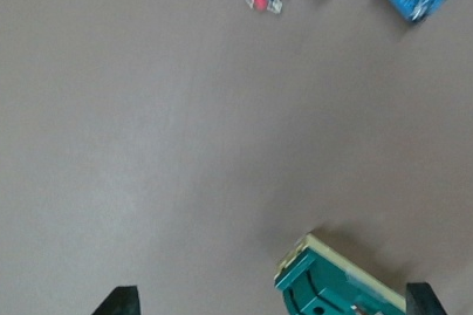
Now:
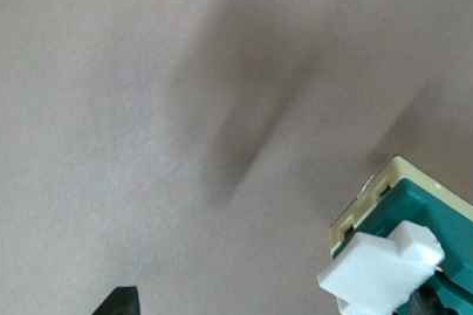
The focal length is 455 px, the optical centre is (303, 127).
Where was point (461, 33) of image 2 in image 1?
[336, 182]
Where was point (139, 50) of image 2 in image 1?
[189, 178]
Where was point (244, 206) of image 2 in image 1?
[233, 251]
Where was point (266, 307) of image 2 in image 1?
[241, 304]
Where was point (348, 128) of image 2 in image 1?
[285, 219]
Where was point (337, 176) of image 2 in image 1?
[280, 240]
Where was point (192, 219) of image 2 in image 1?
[206, 256]
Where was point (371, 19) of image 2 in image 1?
[295, 173]
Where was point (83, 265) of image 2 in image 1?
[147, 275]
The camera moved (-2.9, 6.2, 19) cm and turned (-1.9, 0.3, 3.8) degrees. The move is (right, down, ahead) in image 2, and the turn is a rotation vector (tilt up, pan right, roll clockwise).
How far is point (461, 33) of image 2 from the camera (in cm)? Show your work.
Same point in image 1: (336, 182)
Lens distortion: small
With the camera's turn undone = (336, 182) rotated by (1.9, -0.3, -3.8) degrees = (337, 165)
Parallax in y = 165 − 33 = 132 px
Pixels from centre = 165 − 127 = 38 px
Depth = (focal length × move down − pixels from centre × move ahead) ÷ parallax = (455 × 6.2 − 38 × 19) ÷ 132 = (2821 − 722) ÷ 132 = 2099 ÷ 132 = 15.9 cm
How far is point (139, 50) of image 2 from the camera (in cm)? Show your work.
Same point in image 1: (189, 178)
Lens distortion: small
With the camera's turn undone = (189, 178) rotated by (1.9, -0.3, -3.8) degrees = (190, 170)
Parallax in y = 170 − 50 = 120 px
Pixels from centre = 170 − 127 = 43 px
Depth = (focal length × move down − pixels from centre × move ahead) ÷ parallax = (455 × 6.2 − 43 × 19) ÷ 120 = (2821 − 817) ÷ 120 = 2004 ÷ 120 = 16.7 cm
